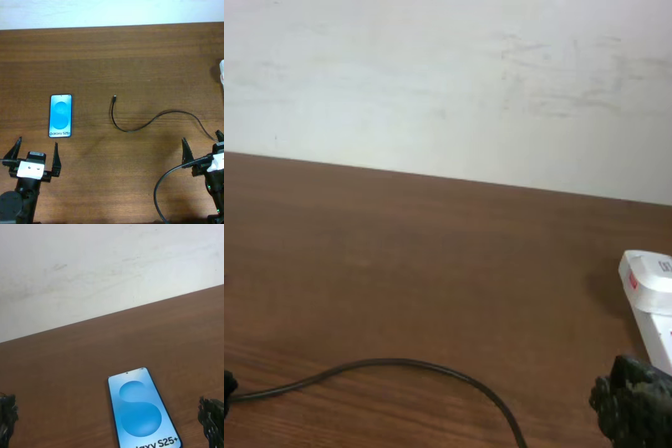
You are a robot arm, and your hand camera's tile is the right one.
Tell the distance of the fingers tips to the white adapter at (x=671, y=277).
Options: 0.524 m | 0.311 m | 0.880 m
0.311 m
